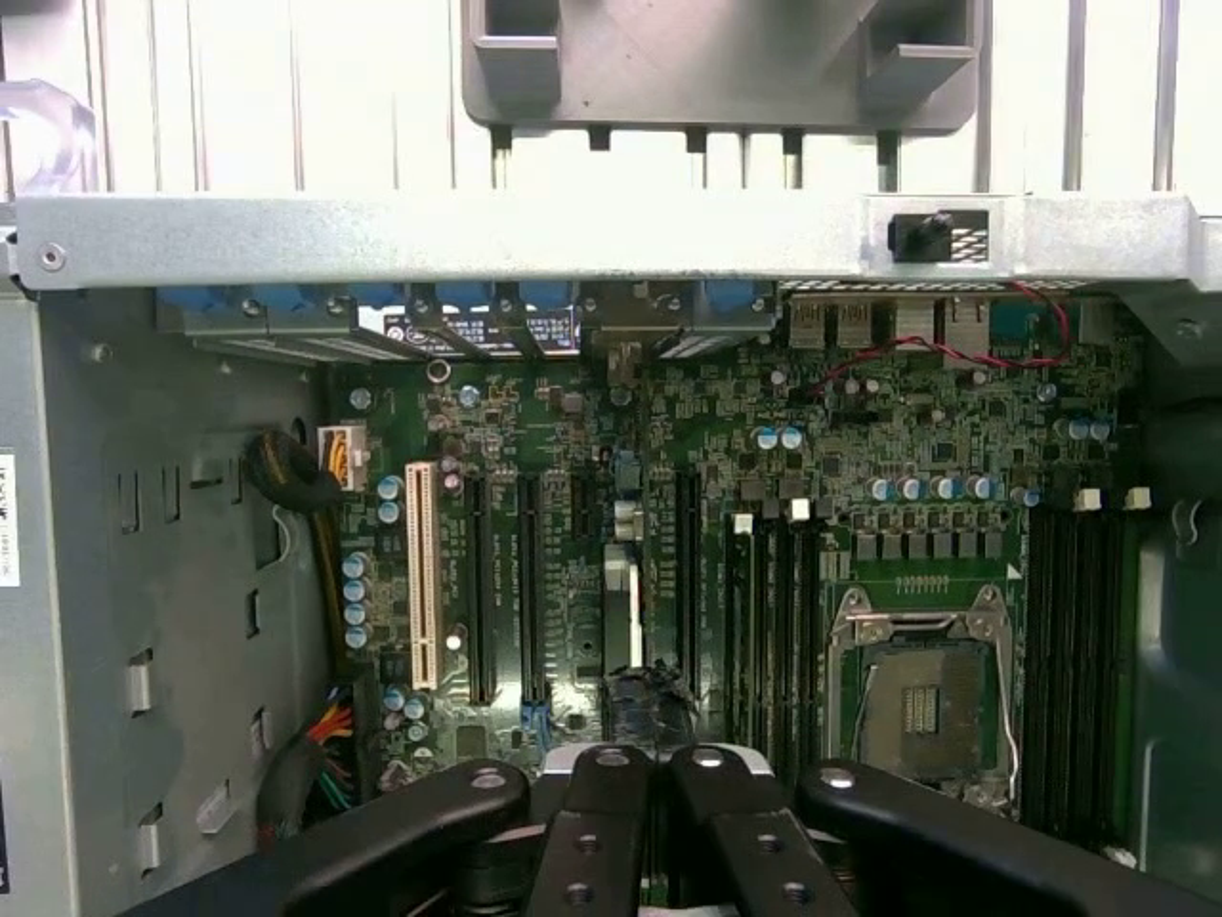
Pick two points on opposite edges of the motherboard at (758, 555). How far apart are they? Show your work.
True size ≈ 27.7 cm
Edges: (343, 551), (1040, 558)
Size in pixels = √((1040 - 343)² + (558 - 551)²) = 697 px
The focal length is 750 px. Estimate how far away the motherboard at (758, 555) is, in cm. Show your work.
Distance = focal length · true size / size in pixels = 750 · 27.7 / 697 = 29.8 cm
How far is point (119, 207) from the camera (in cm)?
13.6
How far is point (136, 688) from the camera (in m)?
0.172
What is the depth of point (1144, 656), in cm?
30.5
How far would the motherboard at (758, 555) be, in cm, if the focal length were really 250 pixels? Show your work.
Distance = focal length · true size / size in pixels = 250 · 27.7 / 697 = 9.9 cm
